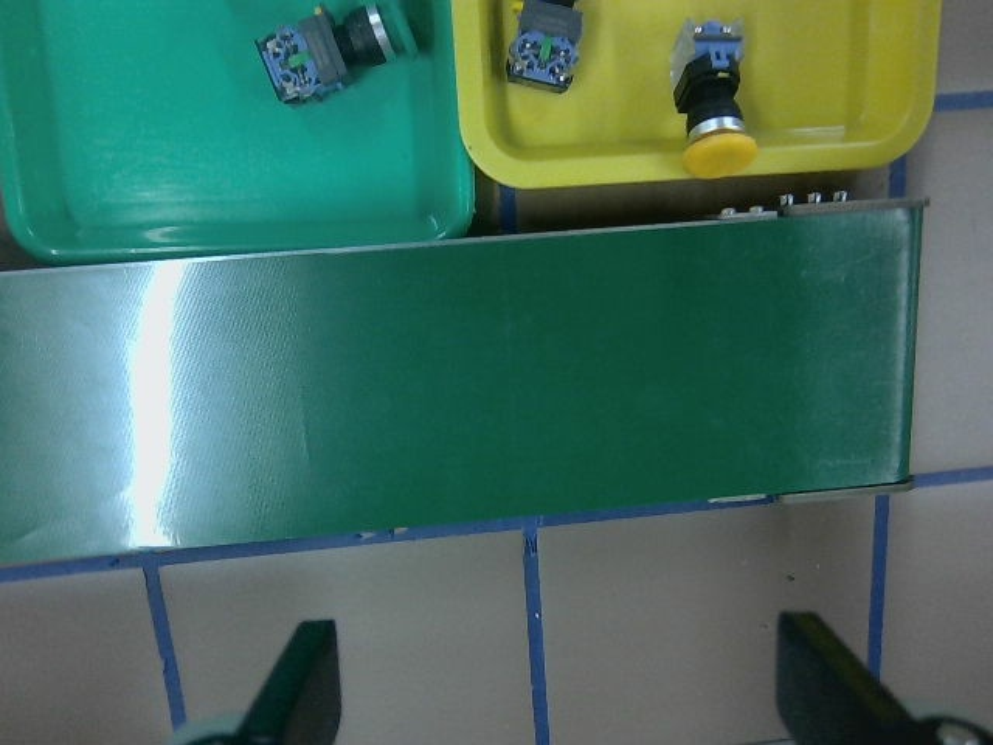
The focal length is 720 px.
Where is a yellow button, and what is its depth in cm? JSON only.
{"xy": [722, 154], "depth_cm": 37.4}
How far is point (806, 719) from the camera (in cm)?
13.2
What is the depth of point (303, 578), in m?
0.468
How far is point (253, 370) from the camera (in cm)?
36.8
